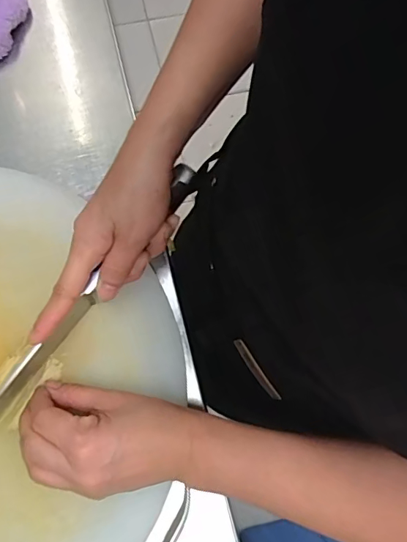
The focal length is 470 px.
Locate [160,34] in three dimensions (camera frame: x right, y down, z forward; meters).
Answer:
(-0.142, -0.725, 1.407)

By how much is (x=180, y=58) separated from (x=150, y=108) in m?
0.039

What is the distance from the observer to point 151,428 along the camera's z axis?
1.019 ft

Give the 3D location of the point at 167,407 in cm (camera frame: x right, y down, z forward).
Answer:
(-2.8, 9.4, 32.5)

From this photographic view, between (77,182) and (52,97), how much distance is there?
0.293 ft

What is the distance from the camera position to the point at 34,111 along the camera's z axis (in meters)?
0.412

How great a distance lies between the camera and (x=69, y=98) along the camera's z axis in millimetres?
423

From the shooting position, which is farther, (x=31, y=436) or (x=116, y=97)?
(x=116, y=97)

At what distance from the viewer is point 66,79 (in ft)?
1.395

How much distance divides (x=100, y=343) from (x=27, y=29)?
0.312 m

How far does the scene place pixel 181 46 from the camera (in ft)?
1.018

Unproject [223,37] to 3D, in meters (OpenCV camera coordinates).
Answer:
(0.010, -0.154, 0.308)

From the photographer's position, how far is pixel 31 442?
0.995ft

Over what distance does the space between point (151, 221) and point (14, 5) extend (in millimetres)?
272

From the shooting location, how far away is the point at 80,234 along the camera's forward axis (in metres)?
0.313

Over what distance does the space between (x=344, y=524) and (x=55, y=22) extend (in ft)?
1.555

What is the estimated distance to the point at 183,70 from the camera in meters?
0.307

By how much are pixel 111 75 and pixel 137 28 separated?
3.679ft

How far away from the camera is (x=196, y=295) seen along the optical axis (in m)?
0.422
